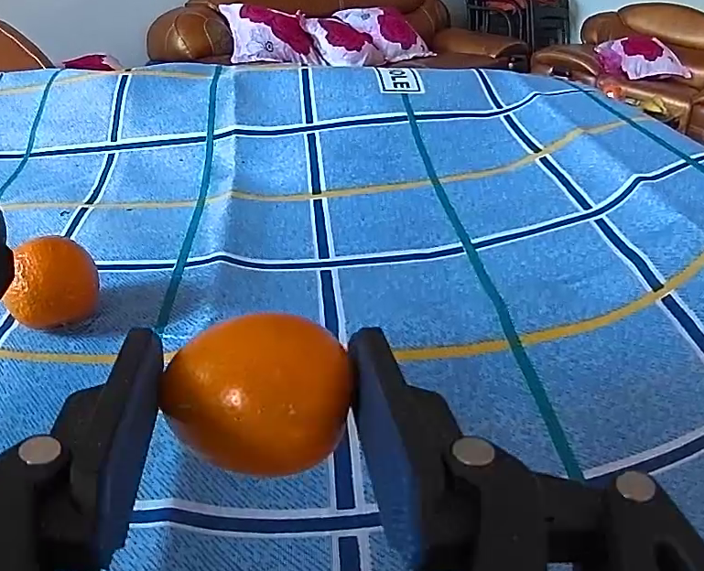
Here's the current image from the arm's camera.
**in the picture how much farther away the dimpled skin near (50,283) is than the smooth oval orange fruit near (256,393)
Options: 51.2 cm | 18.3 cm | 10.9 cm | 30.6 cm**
10.9 cm

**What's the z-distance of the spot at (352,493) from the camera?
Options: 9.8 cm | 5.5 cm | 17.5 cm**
17.5 cm

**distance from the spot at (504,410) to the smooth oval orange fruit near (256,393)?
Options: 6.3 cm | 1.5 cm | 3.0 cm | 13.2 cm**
13.2 cm

